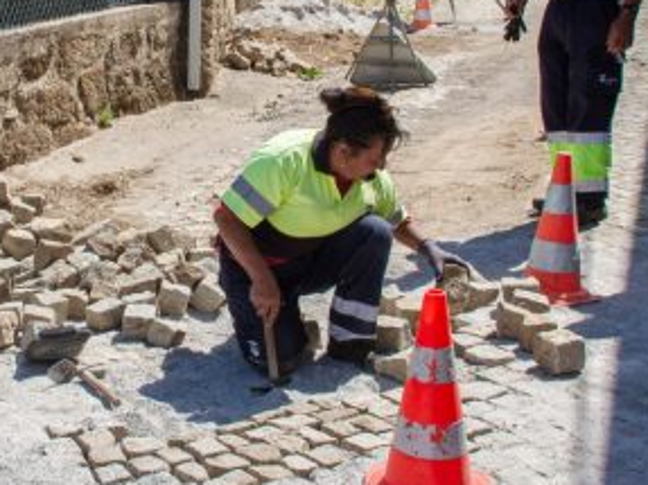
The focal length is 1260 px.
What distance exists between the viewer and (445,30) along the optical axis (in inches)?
639

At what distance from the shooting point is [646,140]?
8246 millimetres

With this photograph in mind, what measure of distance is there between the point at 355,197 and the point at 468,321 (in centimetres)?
82

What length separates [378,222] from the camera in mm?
4388

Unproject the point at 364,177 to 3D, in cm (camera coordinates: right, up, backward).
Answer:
(13, 22, -422)

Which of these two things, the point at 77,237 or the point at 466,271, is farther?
the point at 77,237

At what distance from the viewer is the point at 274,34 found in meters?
13.1

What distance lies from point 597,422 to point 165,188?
13.0 feet

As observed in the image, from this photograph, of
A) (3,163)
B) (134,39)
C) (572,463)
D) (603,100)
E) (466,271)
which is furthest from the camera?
(134,39)

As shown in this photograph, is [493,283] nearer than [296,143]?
No

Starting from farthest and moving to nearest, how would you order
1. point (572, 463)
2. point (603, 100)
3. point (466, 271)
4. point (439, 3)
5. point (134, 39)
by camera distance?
point (439, 3) > point (134, 39) > point (603, 100) > point (466, 271) > point (572, 463)

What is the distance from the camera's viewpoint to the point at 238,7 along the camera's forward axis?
43.4ft

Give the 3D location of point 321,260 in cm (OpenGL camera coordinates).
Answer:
(-1, -6, -439)

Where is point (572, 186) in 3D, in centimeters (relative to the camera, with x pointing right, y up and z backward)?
(98, 23, -519)

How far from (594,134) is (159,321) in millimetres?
2302

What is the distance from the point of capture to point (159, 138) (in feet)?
29.5

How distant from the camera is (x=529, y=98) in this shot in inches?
416

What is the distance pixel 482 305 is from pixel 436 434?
5.49 ft

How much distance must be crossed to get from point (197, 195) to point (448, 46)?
785 centimetres

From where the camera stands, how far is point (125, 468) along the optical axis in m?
3.68

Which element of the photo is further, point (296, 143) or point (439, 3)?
point (439, 3)

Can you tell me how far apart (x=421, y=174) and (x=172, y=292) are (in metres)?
3.08

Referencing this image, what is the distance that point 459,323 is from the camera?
4825mm
